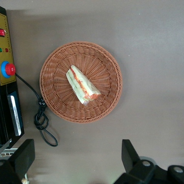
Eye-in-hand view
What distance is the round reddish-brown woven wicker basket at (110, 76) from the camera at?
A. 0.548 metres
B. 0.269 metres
A. 0.548 metres
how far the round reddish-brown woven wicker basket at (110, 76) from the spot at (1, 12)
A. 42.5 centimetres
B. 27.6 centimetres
A. 42.5 centimetres
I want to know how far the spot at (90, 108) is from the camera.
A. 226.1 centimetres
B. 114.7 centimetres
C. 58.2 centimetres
C. 58.2 centimetres
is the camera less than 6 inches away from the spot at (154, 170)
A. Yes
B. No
A. Yes
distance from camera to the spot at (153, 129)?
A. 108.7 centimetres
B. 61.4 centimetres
B. 61.4 centimetres
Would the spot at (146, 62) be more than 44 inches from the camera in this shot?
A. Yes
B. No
B. No
